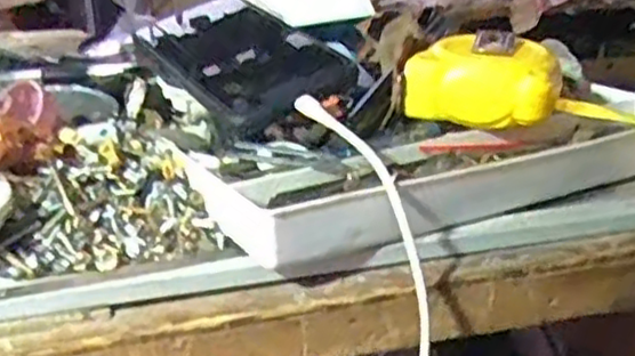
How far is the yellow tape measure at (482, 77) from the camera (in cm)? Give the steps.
Edges: (404, 81), (562, 81)
Actual span: about 8.7 cm
Span in pixels = 562 - 404 = 158 px
Focal length: about 780 px
Depth = focal length * actual span / span in pixels = 780 * 8.7 / 158 = 42.9 cm
